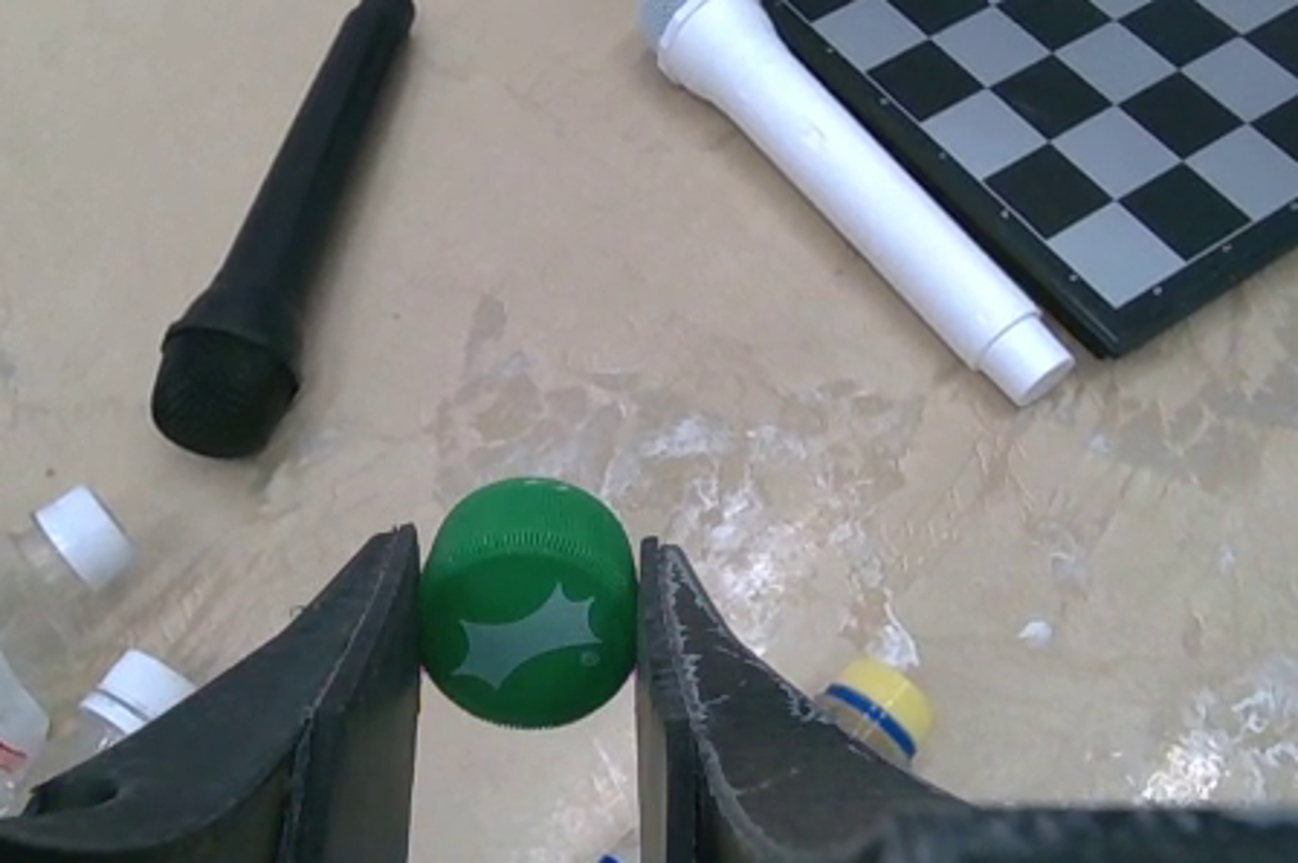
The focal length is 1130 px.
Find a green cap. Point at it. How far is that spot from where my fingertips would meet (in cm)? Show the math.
Where the fingertips would meet: at (526, 566), depth ≈ 14.8 cm
Green cap: at (528, 574), depth ≈ 13.3 cm
Ahead = object depth - fingertip depth = 13.3 - 14.8 = -1.5 cm
Right of the fingertips ≈ 0.1 cm
Down from the fingertips ≈ -0.1 cm
Straight-line distance = sqrt(ahead^2 + right^2 + down^2) = sqrt((-1.5)^2 + 0.1^2 + (-0.1)^2) = 1.5 cm
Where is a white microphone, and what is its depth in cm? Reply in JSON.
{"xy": [717, 39], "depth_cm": 45.4}
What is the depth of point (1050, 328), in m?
0.41
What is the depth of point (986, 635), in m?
0.36
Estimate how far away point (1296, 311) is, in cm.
41.8
